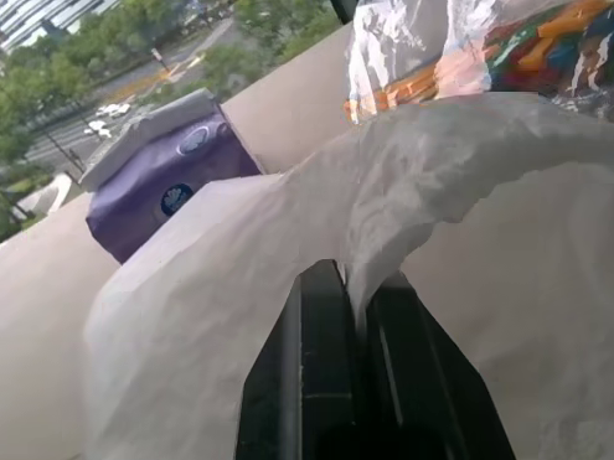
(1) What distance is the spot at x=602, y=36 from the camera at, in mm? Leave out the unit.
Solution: 228
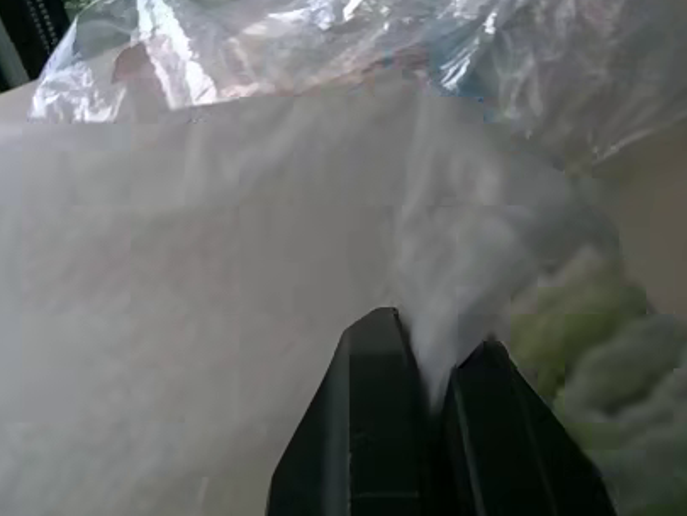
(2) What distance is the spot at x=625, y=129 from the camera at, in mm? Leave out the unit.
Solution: 342
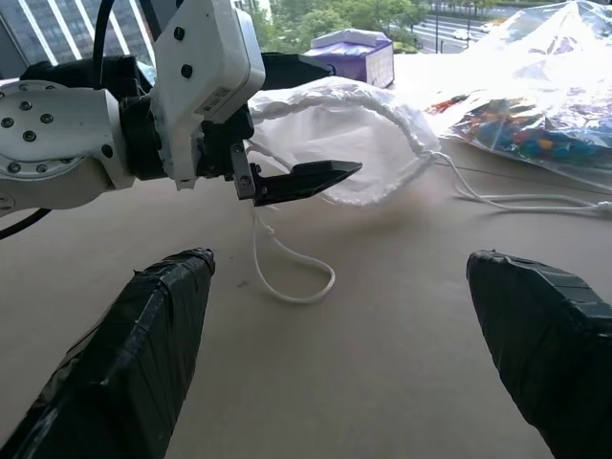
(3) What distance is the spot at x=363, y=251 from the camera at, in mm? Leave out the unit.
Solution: 255
